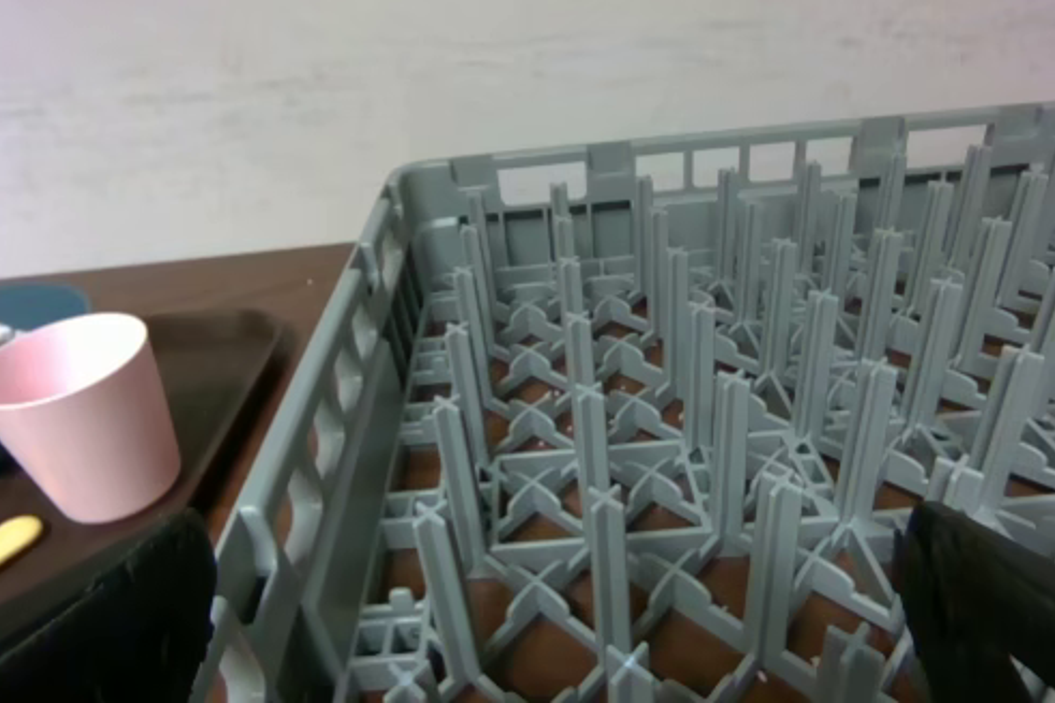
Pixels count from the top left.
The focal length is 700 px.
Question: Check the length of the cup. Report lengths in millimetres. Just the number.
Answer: 100

